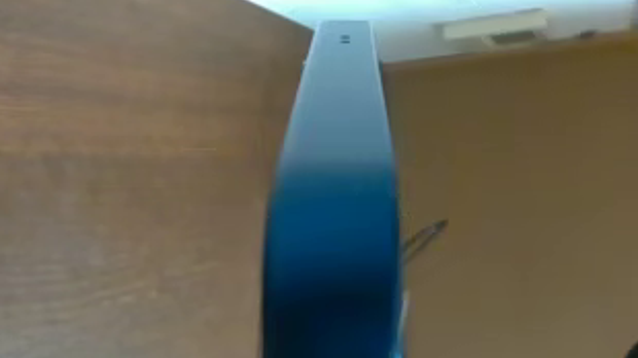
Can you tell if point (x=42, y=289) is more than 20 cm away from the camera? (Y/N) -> Y.
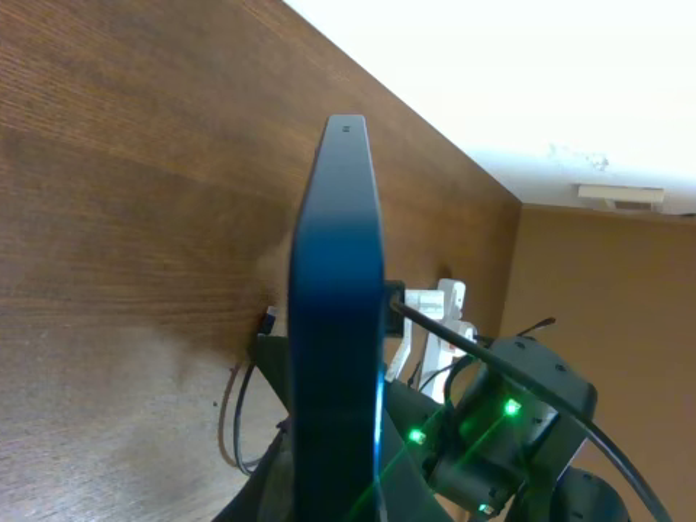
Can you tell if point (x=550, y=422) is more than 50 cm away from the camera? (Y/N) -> N.
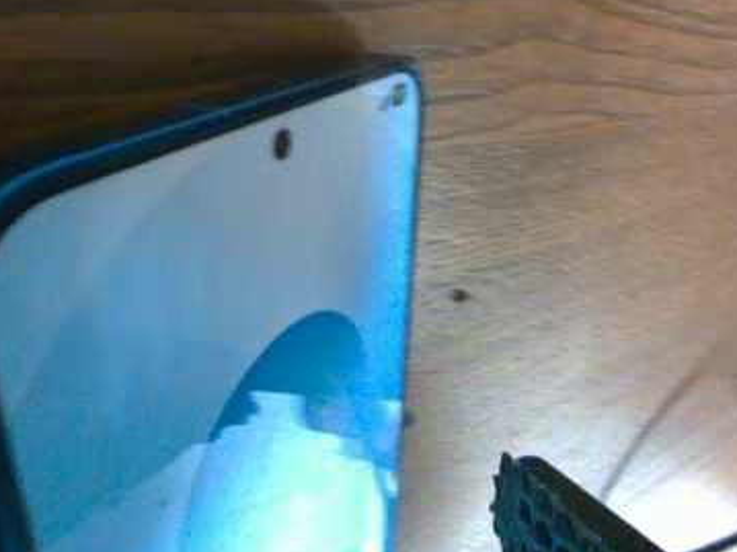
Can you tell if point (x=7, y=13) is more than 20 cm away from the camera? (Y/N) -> N.
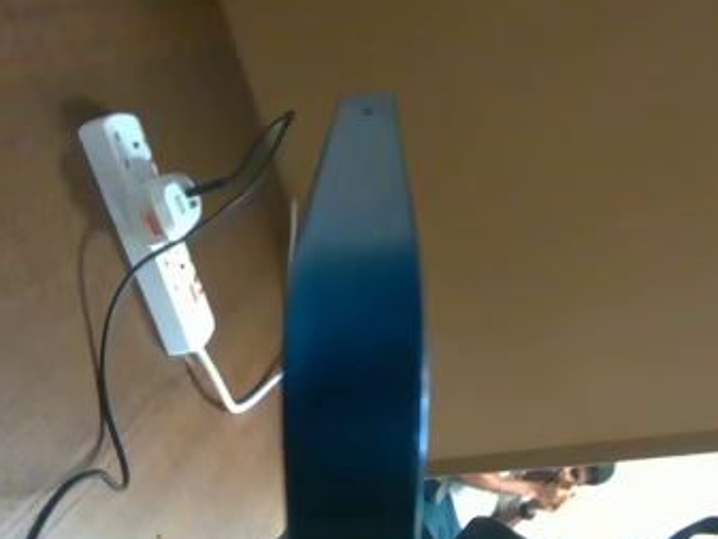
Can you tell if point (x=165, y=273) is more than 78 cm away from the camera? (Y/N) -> N.
